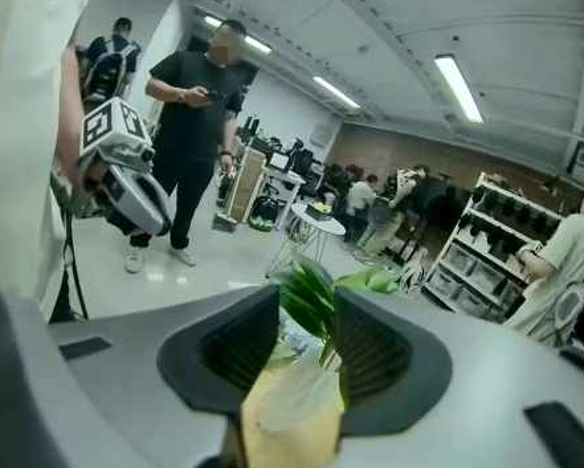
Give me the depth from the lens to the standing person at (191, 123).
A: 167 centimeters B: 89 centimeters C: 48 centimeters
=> B
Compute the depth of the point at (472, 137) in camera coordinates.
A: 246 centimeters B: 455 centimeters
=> A
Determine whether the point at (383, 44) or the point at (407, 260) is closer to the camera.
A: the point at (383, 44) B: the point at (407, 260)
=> A
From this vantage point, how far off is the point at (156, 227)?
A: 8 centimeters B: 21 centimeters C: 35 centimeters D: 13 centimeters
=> B
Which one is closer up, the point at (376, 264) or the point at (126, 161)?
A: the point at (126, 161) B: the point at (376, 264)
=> A
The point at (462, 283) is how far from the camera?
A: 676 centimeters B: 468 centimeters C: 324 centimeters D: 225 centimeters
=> D
